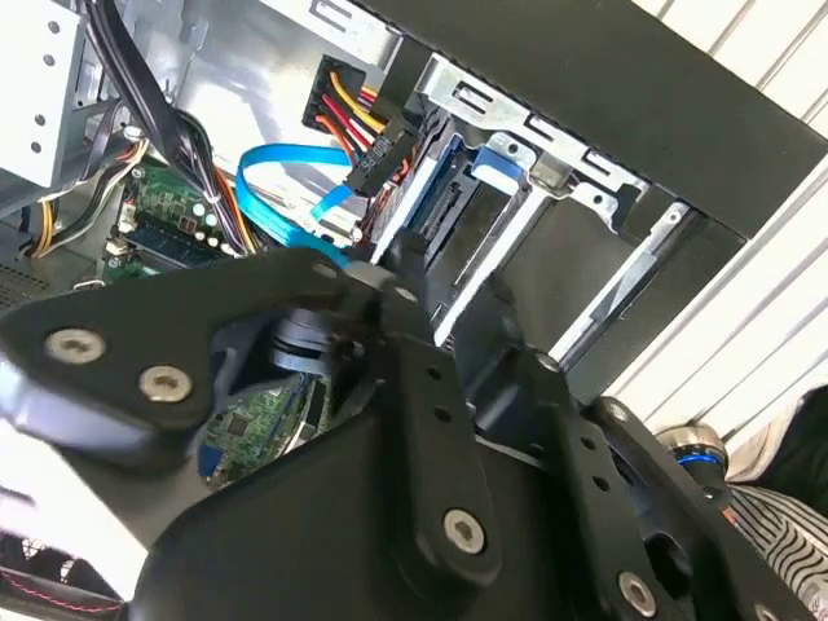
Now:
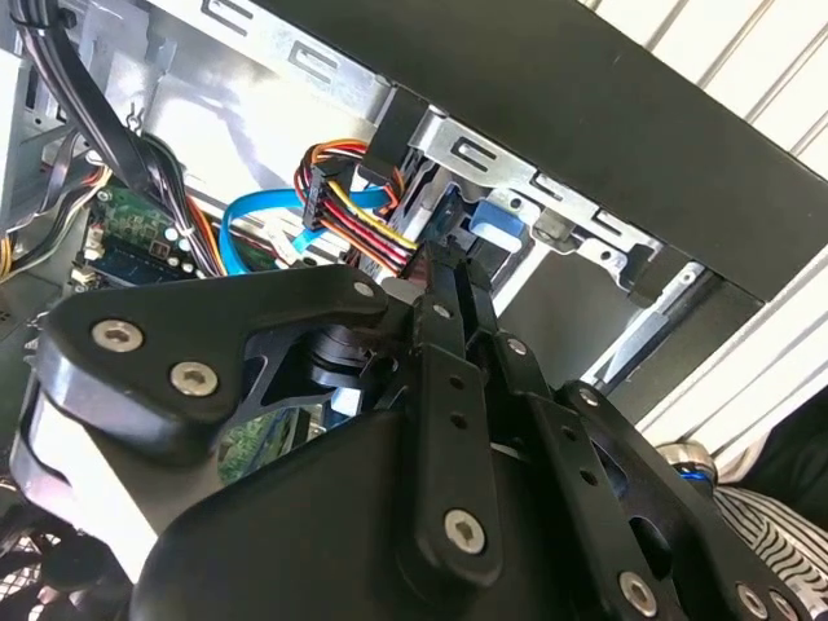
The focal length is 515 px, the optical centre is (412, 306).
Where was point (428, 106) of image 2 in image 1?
[432, 53]
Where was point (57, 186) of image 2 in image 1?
[98, 155]
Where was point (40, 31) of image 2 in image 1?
[93, 0]
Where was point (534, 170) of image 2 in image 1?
[528, 112]
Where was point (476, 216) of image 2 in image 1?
[477, 162]
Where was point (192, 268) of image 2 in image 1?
[217, 242]
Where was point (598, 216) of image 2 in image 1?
[587, 157]
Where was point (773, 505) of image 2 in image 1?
[793, 504]
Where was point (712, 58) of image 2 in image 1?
[711, 39]
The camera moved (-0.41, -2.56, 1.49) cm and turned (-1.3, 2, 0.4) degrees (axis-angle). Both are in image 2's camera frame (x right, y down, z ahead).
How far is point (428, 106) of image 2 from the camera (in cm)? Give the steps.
Match in image 1: (432, 53)
Lens distortion: small
Without the rotation = (432, 53) rotated by (1.3, -2, -0.4) degrees = (412, 38)
Parallax in y = 38 - 106 = -68 px
Pixels from centre = 38 - 306 = -268 px
Depth = (focal length * move down - pixels from centre * move ahead) / parallax = (515 * (-2.56) - (-268) * 1.49) / (-68) = (-1318.4 - (-399.32)) / (-68) = -919.08 / (-68) = 13.5 cm
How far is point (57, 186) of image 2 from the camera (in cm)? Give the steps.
Match in image 1: (98, 155)
Lens distortion: small
Without the rotation = (98, 155) rotated by (1.3, -2, -0.4) degrees = (69, 141)
Parallax in y = 141 - 186 = -45 px
Pixels from centre = 141 - 306 = -165 px
Depth = (focal length * move down - pixels from centre * move ahead) / parallax = (515 * (-2.56) - (-165) * 1.49) / (-45) = (-1318.4 - (-245.85)) / (-45) = -1072.55 / (-45) = 23.8 cm
